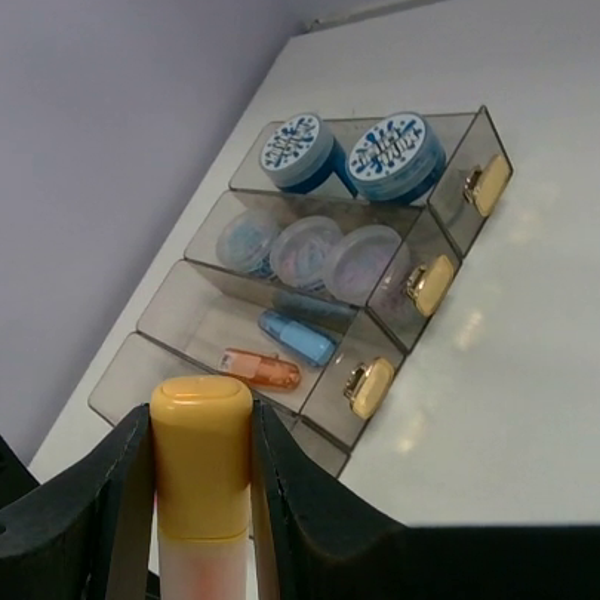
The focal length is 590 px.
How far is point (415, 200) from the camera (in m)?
0.41
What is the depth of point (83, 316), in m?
0.67
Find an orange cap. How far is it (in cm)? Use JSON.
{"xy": [200, 415], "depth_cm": 12.8}
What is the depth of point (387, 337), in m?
0.38
